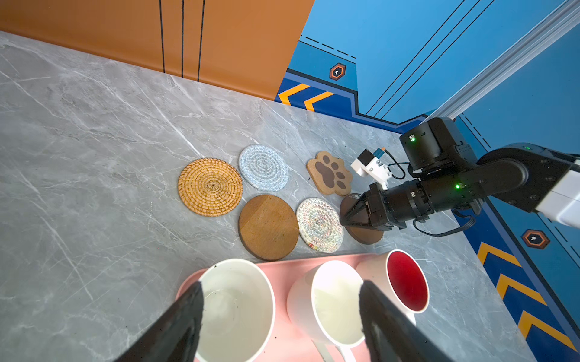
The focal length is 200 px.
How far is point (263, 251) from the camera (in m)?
0.32
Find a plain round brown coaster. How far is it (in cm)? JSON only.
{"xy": [269, 221], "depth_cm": 35.3}
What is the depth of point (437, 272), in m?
0.47
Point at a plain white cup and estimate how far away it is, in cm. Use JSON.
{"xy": [238, 315], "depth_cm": 25.8}
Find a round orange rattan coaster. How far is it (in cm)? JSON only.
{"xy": [210, 187], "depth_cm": 34.9}
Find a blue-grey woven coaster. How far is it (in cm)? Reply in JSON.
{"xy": [262, 165], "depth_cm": 41.8}
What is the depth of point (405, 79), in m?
0.60
